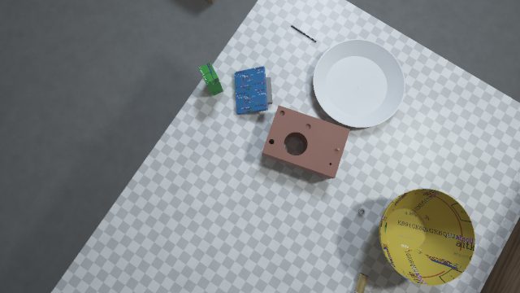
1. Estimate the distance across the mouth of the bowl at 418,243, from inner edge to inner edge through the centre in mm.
177 mm
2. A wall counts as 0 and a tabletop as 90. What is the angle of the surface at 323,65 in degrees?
56°
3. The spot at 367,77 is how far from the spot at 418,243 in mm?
388 mm
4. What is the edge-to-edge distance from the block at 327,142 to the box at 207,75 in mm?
135 mm
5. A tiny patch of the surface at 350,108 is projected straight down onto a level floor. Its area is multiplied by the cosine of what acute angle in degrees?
0°
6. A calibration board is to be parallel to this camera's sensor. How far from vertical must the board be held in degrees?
82°
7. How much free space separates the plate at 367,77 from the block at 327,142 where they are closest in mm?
16 mm
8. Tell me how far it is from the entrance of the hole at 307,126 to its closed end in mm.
5 mm
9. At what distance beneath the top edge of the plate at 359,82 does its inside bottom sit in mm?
21 mm
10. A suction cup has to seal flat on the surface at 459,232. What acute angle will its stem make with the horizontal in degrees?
22°
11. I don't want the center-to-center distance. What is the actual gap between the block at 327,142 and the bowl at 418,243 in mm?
113 mm
